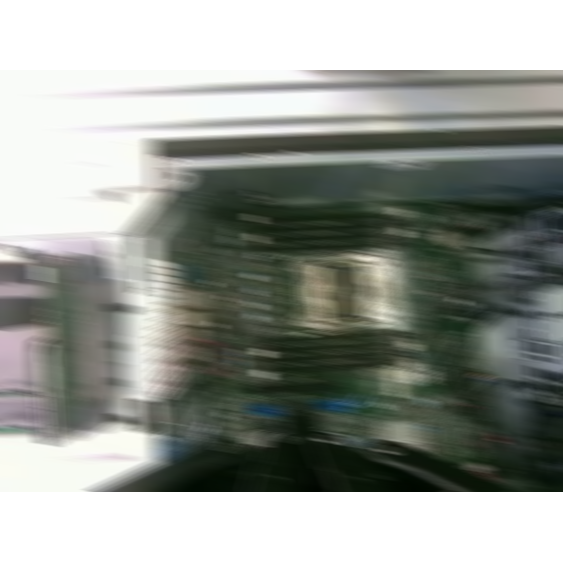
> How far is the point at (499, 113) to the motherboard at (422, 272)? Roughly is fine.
21 centimeters
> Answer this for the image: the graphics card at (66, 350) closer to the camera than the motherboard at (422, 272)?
yes
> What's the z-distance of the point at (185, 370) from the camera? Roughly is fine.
33 centimeters
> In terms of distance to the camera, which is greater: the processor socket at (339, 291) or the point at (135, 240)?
the processor socket at (339, 291)
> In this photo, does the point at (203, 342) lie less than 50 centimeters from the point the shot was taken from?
yes
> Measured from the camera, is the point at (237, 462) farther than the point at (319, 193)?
no
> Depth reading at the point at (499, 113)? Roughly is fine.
39 centimeters
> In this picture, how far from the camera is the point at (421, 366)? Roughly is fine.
36 centimeters
